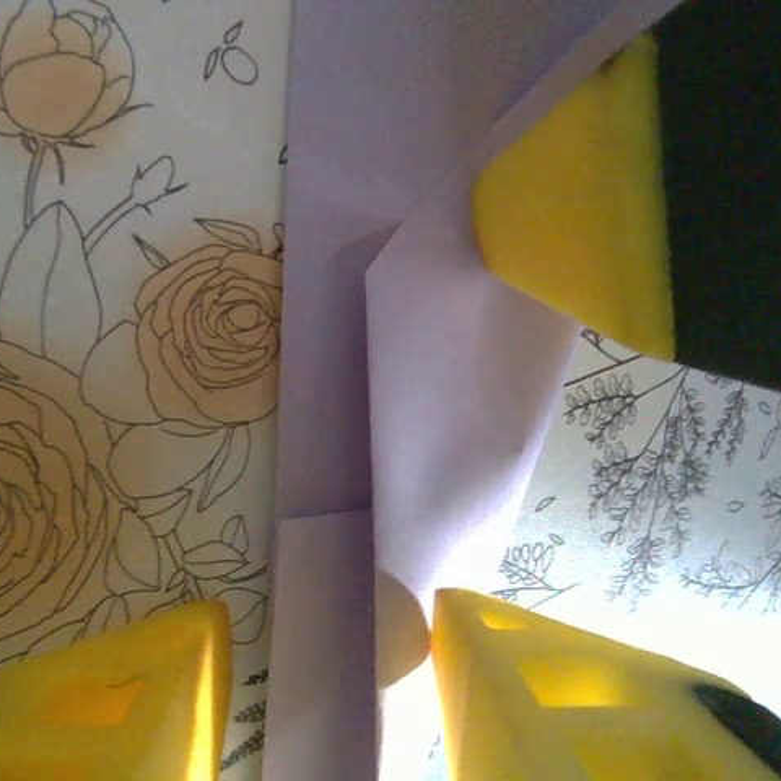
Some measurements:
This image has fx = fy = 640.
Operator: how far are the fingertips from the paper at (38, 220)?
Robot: 6.9 centimetres
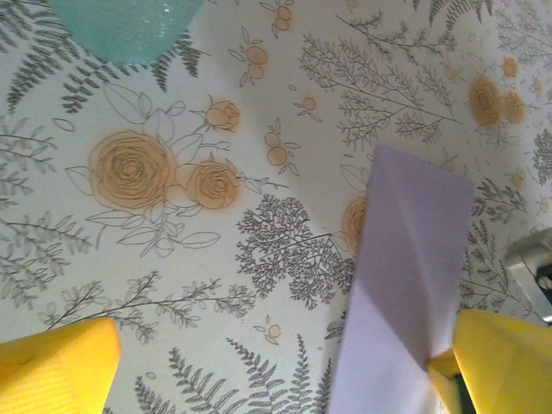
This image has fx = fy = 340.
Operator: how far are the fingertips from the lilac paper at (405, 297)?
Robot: 17.1 centimetres
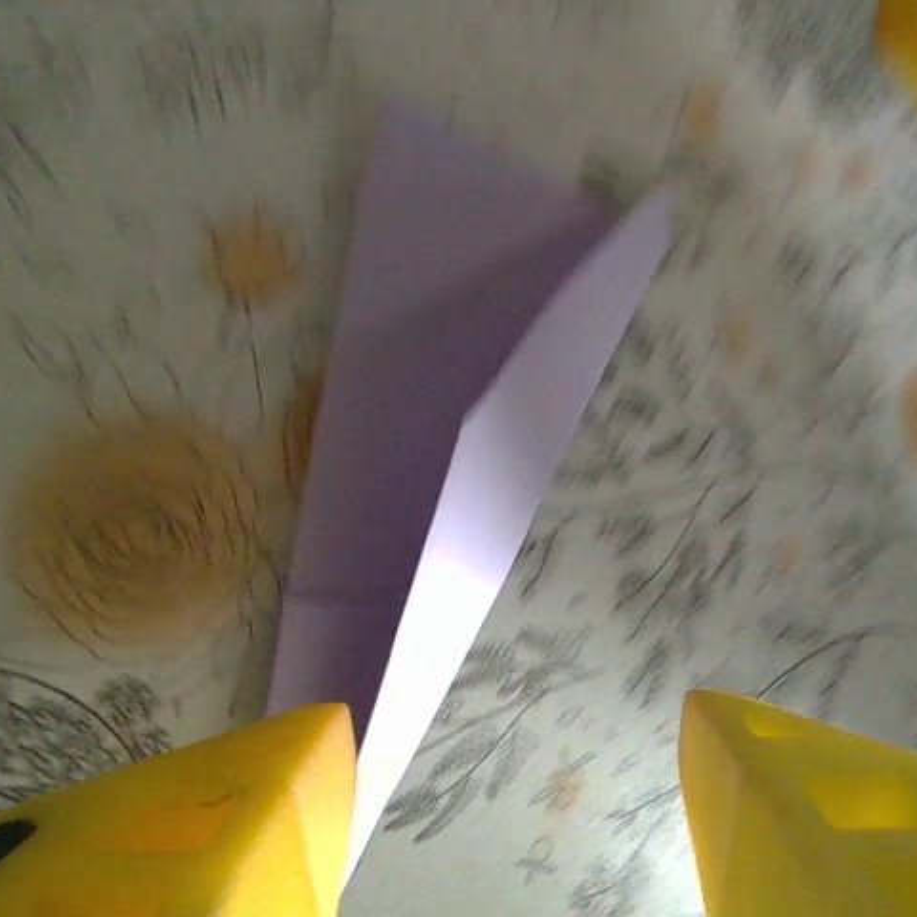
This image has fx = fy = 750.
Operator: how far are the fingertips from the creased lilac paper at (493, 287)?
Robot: 10.5 centimetres
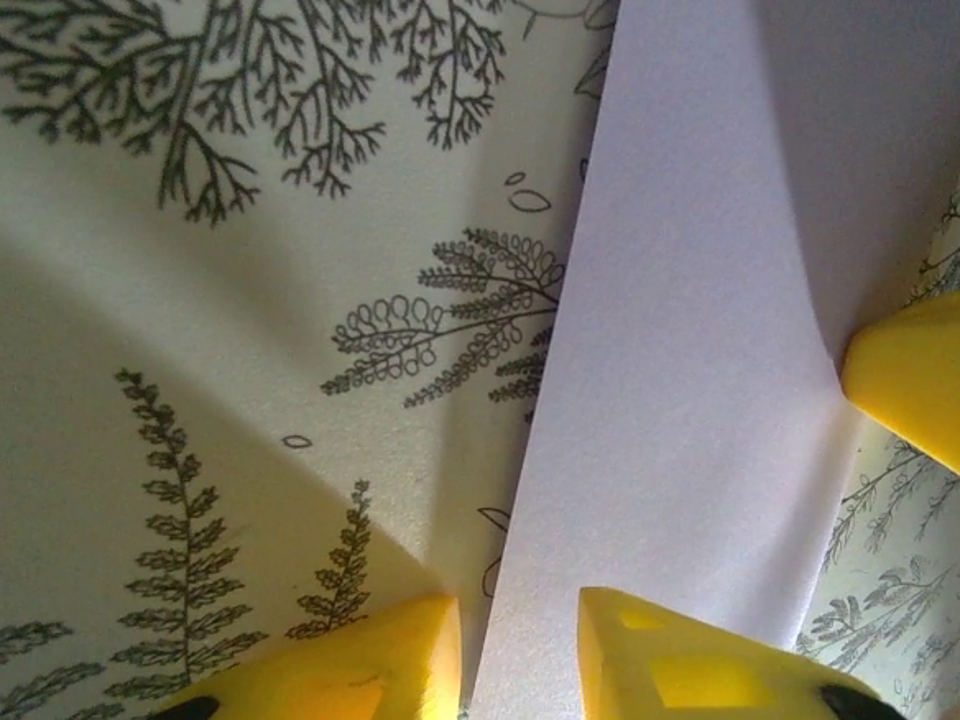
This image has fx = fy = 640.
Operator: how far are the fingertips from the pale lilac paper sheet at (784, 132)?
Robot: 8.6 centimetres
